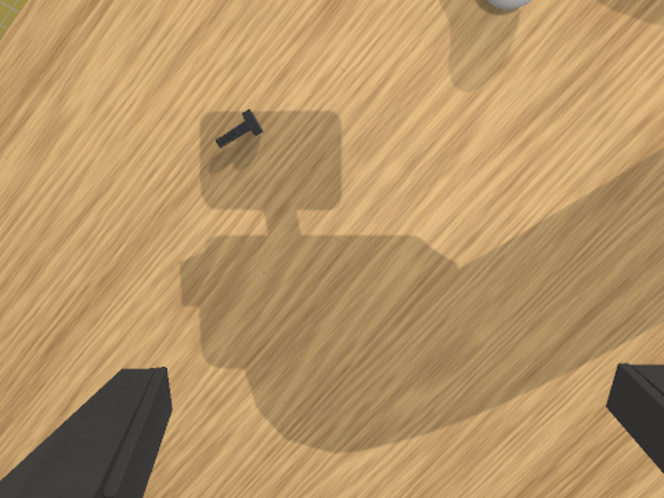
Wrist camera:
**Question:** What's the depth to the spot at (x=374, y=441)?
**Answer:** 11.3 in

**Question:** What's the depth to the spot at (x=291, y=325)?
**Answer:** 11.0 in

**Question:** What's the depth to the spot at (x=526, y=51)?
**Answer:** 10.3 in

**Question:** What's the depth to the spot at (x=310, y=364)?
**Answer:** 11.1 in

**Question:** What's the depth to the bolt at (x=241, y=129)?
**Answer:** 10.2 in

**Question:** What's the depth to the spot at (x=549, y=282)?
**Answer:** 10.8 in

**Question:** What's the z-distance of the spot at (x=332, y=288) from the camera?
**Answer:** 10.9 in

